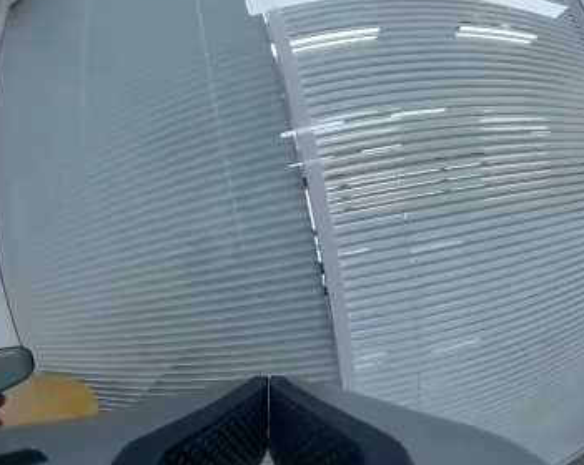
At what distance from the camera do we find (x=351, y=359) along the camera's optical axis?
1.407 ft

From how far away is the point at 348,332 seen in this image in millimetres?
425

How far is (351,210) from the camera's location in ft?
1.33

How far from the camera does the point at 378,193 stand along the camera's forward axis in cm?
40.4

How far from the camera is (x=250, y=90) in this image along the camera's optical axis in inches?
15.58

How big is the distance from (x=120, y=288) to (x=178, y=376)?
229mm

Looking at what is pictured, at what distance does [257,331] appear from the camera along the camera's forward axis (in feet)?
1.44

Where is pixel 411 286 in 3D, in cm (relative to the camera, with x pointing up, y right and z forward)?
(-9.1, 21.1, 41.4)

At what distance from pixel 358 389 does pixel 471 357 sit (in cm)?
23.6

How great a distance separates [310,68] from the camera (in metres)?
0.39

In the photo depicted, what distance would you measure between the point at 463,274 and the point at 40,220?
3.006 ft

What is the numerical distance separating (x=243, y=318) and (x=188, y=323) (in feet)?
0.38

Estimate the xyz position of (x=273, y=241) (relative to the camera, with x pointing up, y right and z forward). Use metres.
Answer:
(-0.015, -0.031, 0.421)

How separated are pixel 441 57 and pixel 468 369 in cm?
59.1

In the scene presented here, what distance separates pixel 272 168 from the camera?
1.346ft

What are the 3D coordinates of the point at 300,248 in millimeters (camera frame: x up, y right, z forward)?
(-26, 14, 420)

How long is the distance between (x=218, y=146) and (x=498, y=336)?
0.64m

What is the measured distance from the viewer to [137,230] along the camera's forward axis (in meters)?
0.43
